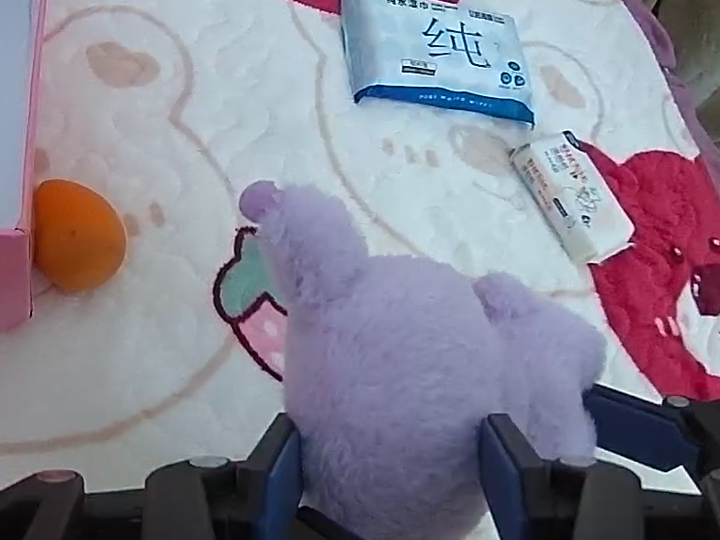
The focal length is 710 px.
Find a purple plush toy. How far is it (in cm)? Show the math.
Location: (400, 351)
Edge pixels: (331, 517), (444, 265)
Apparent size = sqrt((444 - 331)^2 + (517 - 265)^2) = 276 px
Physical size: about 5.9 cm
Distance = focal length * physical size / apparent size = 710 * 5.9 / 276 = 15.2 cm
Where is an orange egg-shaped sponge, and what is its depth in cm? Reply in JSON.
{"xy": [76, 228], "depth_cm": 25.7}
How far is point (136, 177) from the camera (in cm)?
30.5
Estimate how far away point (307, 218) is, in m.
0.144
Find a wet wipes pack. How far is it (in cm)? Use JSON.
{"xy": [410, 49], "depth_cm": 38.5}
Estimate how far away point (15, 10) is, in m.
0.298
